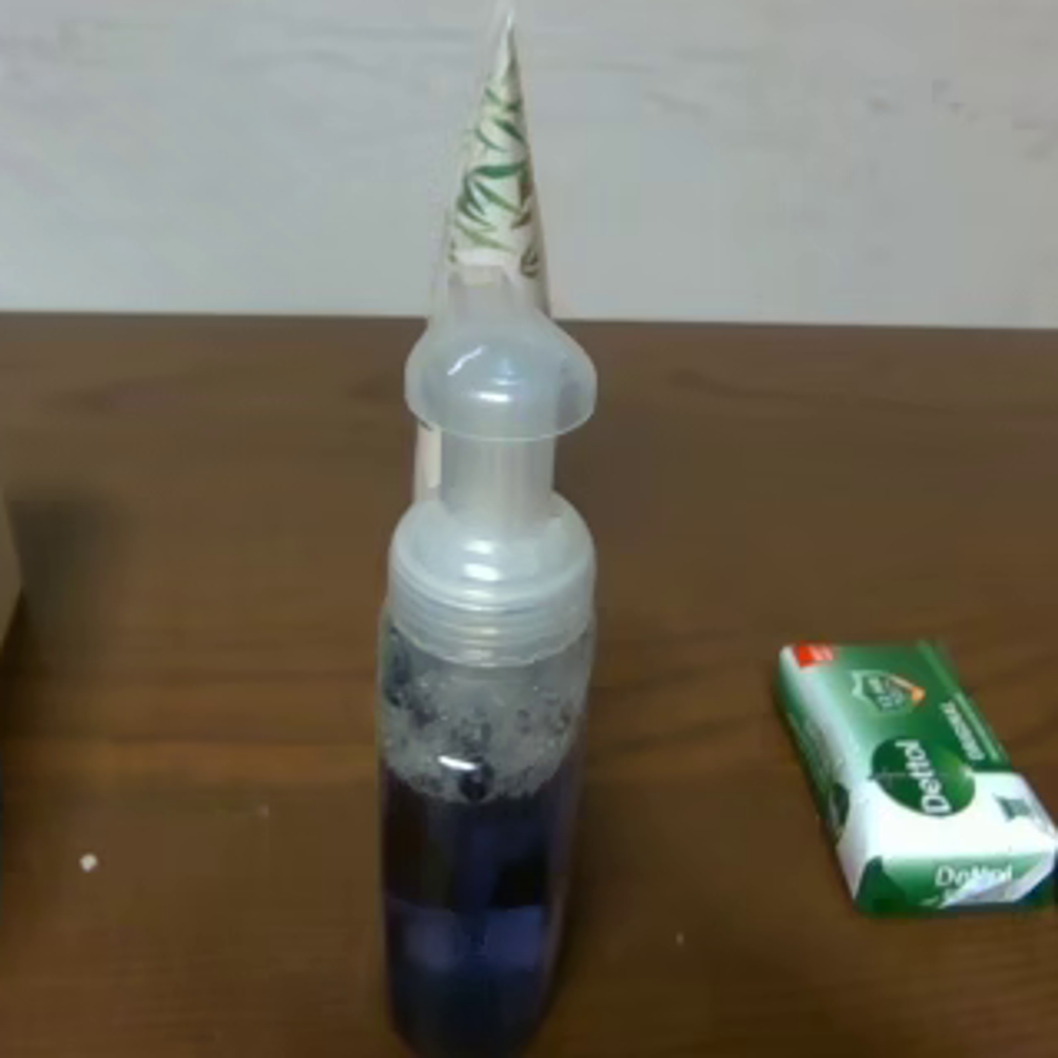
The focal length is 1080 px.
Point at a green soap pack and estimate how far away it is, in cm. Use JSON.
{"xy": [943, 830], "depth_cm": 28.1}
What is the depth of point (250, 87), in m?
0.541
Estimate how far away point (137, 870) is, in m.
0.286
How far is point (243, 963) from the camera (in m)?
0.265
